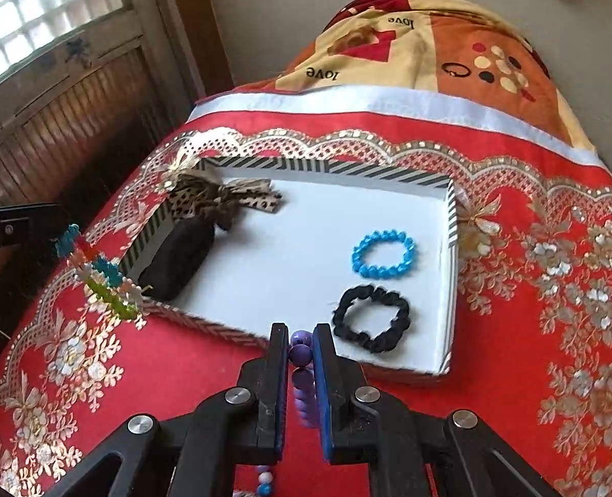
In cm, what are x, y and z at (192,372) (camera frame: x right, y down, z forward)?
(-9.9, 10.9, 24.9)

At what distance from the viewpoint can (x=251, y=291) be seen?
29.8 cm

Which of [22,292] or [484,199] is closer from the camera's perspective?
[484,199]

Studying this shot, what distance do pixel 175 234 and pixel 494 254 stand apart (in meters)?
0.335

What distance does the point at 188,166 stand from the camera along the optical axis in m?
0.465

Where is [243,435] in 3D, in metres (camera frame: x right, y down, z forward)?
(-0.016, 0.048, 0.069)

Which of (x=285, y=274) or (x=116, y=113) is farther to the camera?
(x=116, y=113)

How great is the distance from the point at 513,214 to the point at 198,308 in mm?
365

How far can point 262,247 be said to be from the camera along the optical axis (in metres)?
0.333

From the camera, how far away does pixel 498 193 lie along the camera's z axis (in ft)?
1.081

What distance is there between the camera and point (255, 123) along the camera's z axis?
0.452m

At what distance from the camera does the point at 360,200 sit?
0.359m

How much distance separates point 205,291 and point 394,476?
0.919ft

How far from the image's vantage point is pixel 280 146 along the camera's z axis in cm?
41.9

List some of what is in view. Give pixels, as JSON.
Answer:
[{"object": "limp purple bead bracelet", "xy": [302, 351]}]

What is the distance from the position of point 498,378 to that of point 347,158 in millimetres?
299

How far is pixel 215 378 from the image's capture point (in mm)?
244

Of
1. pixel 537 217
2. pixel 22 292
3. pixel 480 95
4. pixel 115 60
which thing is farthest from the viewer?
pixel 115 60
